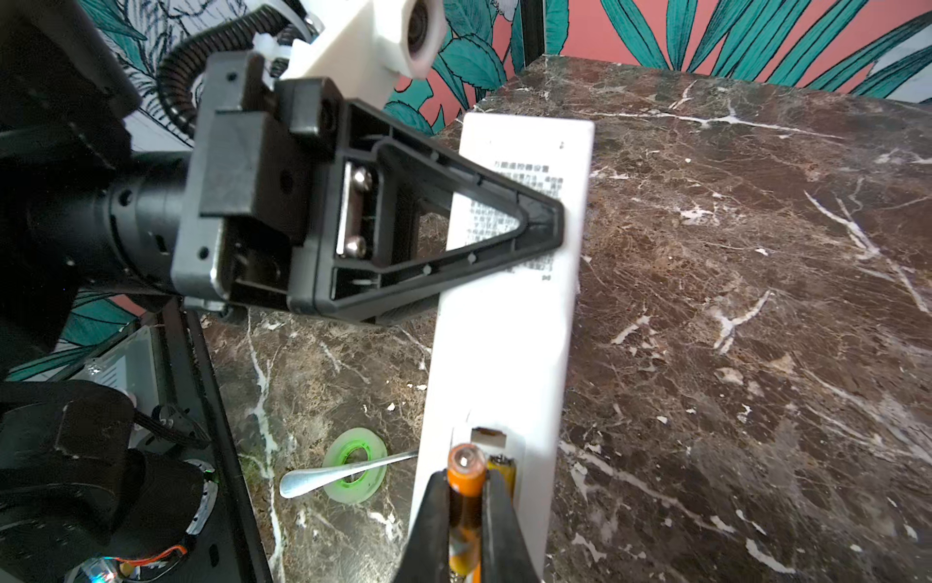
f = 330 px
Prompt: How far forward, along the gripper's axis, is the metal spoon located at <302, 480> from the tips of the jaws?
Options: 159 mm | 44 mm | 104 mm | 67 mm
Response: 104 mm

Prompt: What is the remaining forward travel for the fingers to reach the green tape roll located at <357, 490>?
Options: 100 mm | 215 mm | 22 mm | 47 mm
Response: 100 mm

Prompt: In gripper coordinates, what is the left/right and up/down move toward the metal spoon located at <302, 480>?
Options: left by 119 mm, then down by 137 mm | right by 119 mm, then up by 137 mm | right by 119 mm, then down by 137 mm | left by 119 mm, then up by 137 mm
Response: left by 119 mm, then down by 137 mm

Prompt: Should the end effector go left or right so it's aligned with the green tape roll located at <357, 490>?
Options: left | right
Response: left

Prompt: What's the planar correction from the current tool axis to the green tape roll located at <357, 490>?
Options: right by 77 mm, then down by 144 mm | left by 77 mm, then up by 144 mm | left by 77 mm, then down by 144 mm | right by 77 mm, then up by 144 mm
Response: left by 77 mm, then down by 144 mm

